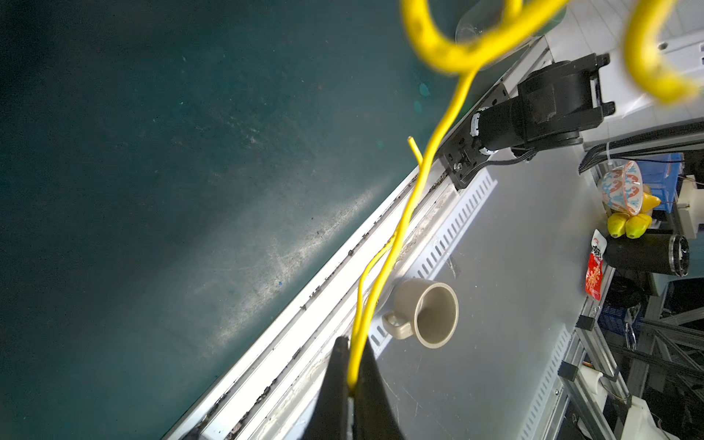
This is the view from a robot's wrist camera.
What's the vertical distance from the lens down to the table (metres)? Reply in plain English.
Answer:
The camera is 0.260 meters above the table.
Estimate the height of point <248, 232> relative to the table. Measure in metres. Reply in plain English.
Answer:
Point <248, 232> is 0.000 meters above the table.
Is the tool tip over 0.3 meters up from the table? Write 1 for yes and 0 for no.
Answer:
0
